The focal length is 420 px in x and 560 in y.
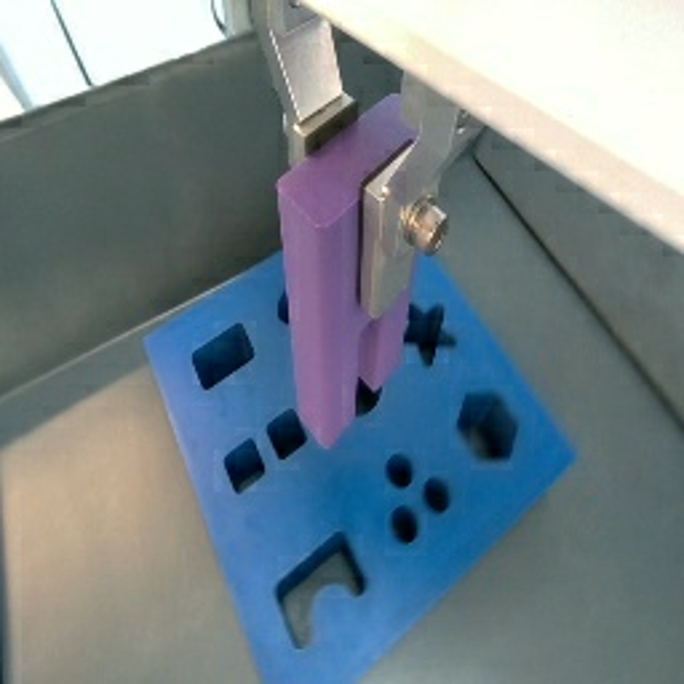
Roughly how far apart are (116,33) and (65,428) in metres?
0.244

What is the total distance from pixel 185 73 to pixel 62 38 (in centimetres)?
9.5

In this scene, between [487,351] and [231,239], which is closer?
[487,351]

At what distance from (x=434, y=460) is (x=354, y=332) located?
15.1 cm

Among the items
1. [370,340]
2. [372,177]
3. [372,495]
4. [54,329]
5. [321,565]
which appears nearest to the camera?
[372,177]

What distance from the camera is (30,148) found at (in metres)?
0.282

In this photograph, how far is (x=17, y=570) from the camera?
0.298 m

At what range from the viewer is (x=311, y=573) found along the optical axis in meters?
0.288

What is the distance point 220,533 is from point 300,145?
7.87 inches

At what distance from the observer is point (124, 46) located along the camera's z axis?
0.338 metres

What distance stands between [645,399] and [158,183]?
1.411ft

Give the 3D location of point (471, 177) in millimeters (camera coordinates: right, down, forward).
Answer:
(152, -137, 460)

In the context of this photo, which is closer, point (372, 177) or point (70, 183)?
point (372, 177)

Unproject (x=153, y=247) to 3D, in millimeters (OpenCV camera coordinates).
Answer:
(-155, -61, 357)

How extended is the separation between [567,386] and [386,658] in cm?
22.8

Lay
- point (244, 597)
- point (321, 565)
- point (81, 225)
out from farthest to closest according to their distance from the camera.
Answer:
1. point (81, 225)
2. point (321, 565)
3. point (244, 597)

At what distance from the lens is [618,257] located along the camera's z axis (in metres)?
0.371

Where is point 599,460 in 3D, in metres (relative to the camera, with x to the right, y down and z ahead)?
(0.214, 0.072, 0.333)

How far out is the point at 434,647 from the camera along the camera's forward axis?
28.1 cm

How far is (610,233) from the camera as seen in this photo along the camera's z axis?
0.375m

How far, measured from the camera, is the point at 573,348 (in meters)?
0.374

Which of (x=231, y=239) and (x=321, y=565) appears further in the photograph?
(x=231, y=239)

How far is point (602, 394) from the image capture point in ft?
1.168
